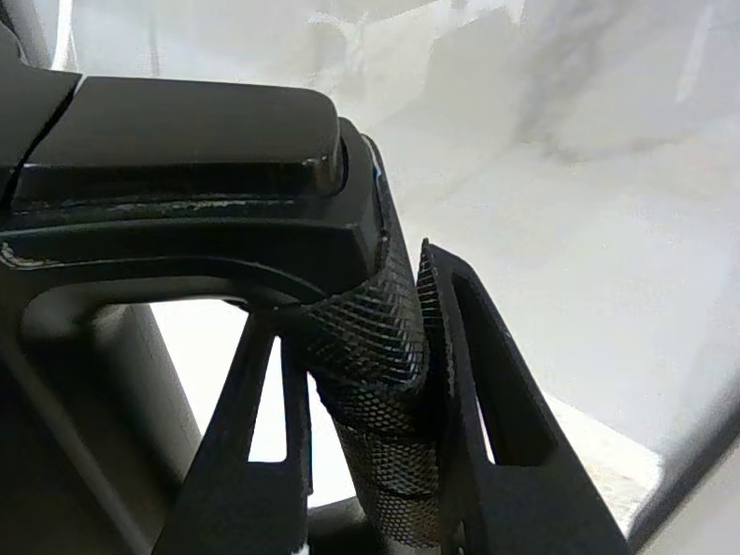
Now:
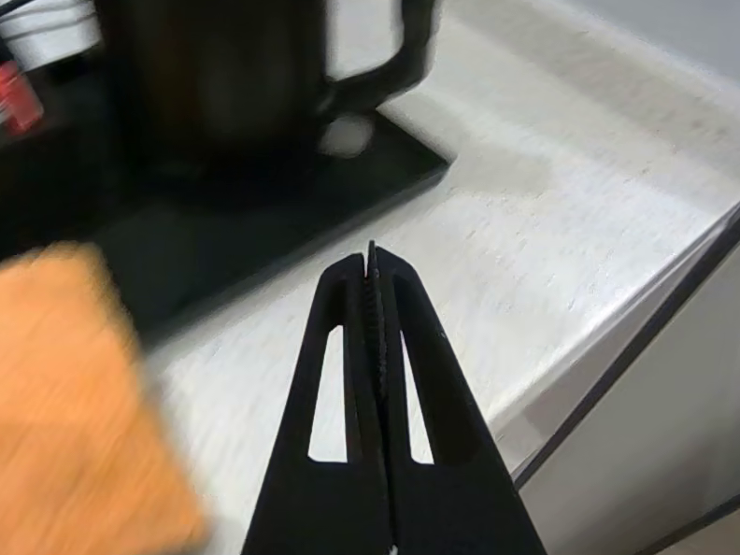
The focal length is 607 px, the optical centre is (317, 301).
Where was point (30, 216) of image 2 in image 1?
out of view
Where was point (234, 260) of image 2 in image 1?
out of view
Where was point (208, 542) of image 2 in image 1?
out of view
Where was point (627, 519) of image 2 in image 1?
out of view
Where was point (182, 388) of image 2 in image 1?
out of view
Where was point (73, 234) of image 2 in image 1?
out of view
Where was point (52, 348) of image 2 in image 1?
out of view
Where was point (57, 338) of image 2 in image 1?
out of view
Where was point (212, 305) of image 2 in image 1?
out of view
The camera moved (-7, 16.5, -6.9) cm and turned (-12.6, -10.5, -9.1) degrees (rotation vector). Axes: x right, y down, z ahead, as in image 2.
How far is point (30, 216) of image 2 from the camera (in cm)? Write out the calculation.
Match in image 1: out of view, so can't triangulate
Depth by eye ≈ 33.2 cm
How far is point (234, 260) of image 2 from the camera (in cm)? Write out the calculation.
Match in image 1: out of view, so can't triangulate
Depth by eye ≈ 33.5 cm
